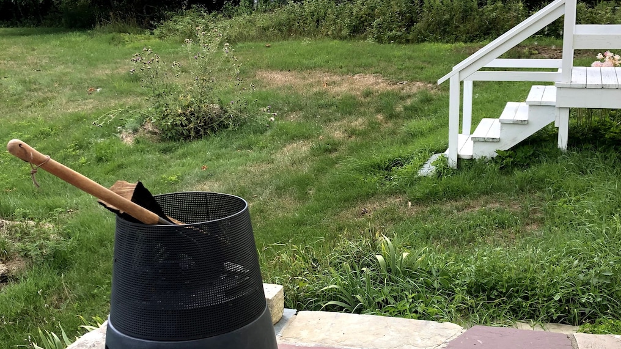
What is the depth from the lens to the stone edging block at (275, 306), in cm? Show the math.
Edges: (266, 283), (275, 324)
Real size parallel to the image plane: about 19.9 cm
Apparent size = sqrt((275 - 266)^2 + (324 - 283)^2) = 42 px
Focal length: about 700 px
Distance = focal length * real size / apparent size = 700 * 19.9 / 42 = 331.7 cm
